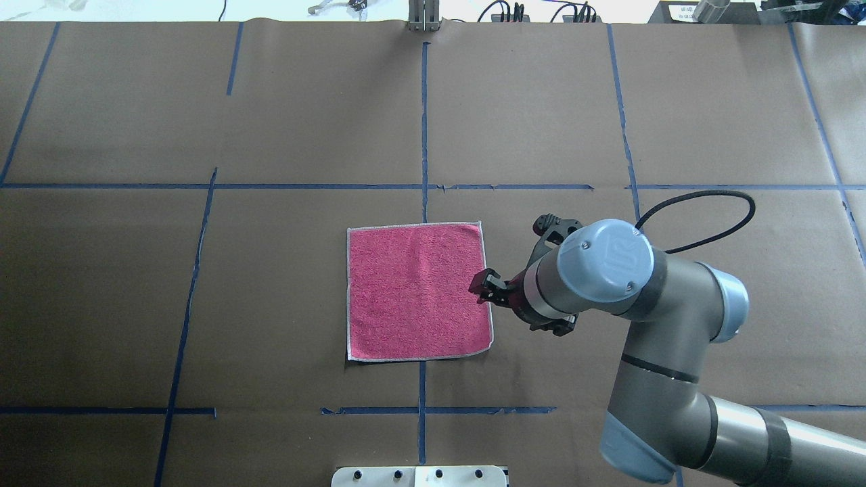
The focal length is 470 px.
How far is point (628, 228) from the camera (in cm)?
44.4
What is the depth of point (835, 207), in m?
0.89
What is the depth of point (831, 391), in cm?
77.2
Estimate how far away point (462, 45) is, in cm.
102.1
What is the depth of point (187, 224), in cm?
86.2
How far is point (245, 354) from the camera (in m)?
0.79
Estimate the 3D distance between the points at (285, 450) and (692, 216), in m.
0.82
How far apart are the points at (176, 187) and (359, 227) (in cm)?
35.8
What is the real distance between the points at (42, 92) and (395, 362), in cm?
91.8
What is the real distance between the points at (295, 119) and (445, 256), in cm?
41.6
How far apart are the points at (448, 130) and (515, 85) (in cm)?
17.6
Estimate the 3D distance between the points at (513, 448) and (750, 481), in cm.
34.7
